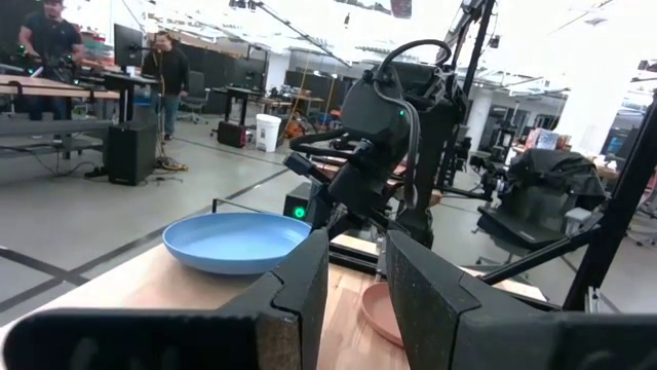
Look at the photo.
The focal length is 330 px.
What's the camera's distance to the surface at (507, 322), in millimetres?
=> 48 mm
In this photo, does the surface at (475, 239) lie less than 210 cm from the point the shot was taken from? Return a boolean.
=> false
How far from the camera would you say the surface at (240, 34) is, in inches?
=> 217.5 in
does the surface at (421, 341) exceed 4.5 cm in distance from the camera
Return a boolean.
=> true
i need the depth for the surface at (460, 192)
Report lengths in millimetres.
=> 1838 mm
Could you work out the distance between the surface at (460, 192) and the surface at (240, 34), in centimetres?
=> 502.1 cm
